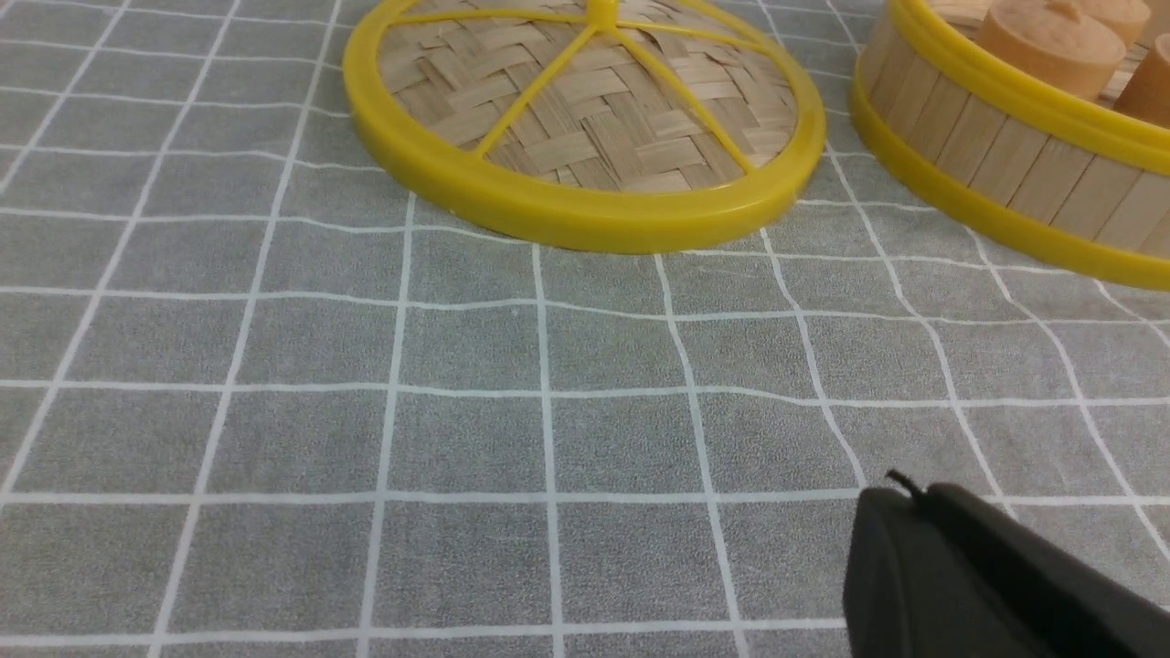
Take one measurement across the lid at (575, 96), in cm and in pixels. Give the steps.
Actual size ≈ 18.4 cm
Endpoints: (392, 96), (792, 96)
Apparent size = 792 - 392 = 400 px
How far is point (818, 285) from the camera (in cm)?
32.4
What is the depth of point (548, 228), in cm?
31.0
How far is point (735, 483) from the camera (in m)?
0.251
